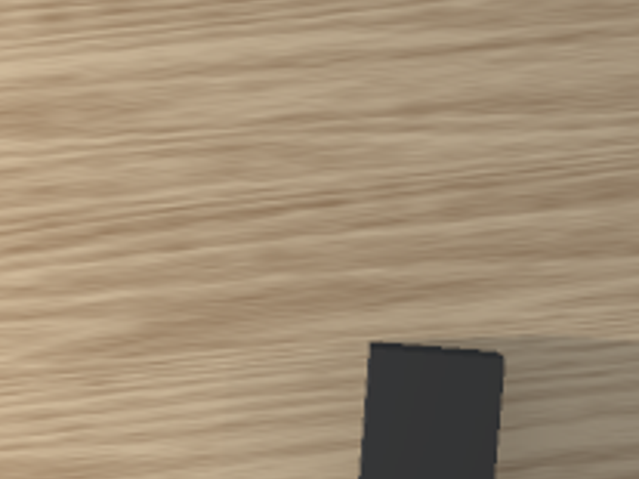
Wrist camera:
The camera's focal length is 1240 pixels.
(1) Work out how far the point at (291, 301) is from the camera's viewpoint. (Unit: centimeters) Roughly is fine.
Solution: Close to 44 cm.
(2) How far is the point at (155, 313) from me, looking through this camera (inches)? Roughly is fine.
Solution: Somewhere near 18 in.
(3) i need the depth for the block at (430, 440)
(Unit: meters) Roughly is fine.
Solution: Roughly 0.41 m from the viewpoint.
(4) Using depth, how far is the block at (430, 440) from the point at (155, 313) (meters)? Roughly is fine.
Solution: Somewhere around 0.11 m.
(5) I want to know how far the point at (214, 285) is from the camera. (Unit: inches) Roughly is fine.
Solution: 18 in or so.
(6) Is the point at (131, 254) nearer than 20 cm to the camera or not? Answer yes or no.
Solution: no
